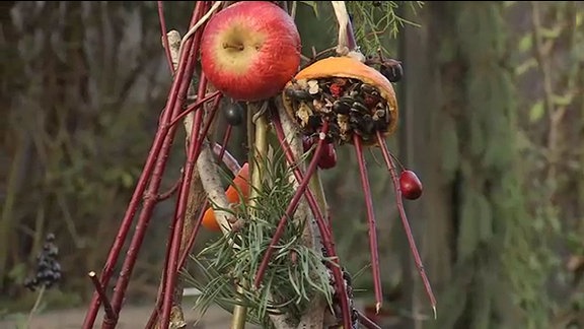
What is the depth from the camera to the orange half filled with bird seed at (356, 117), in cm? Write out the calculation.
Edges: (284, 100), (397, 100)
Actual span across the view ≈ 8.4 cm
Span in pixels = 397 - 284 = 113 px
Focal length ≈ 1930 px
Distance from the camera = focal length · actual span / span in pixels = 1930 · 8.4 / 113 = 143.5 cm
